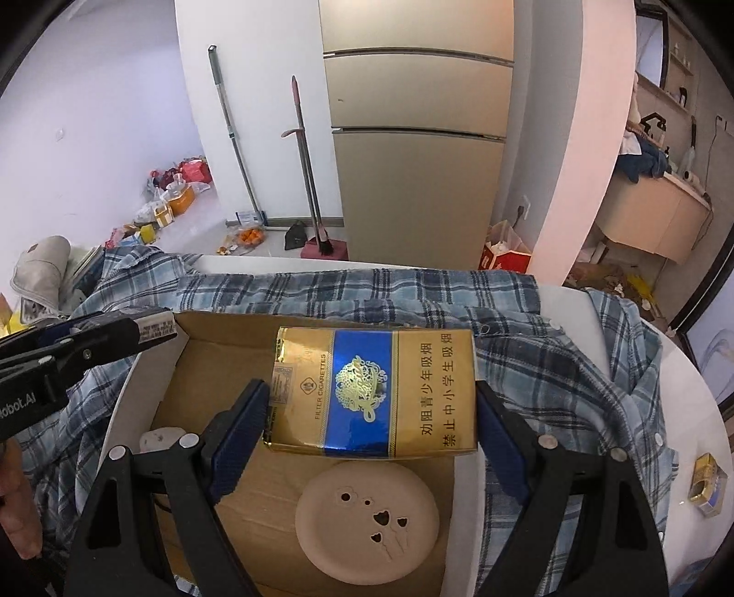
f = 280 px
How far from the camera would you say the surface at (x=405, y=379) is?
The depth is 108 millimetres.

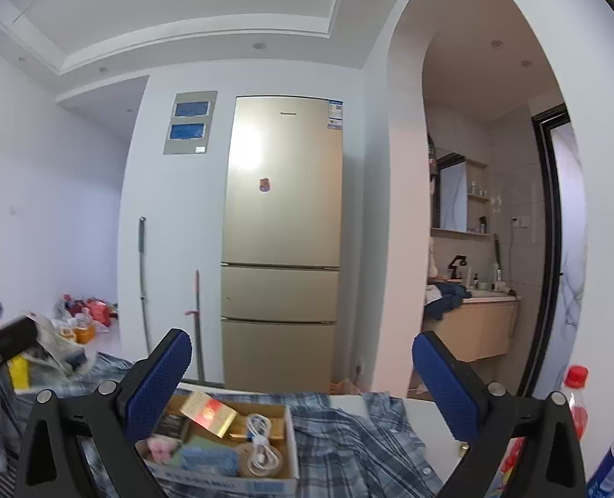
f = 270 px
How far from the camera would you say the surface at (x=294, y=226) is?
The depth is 1158 millimetres.

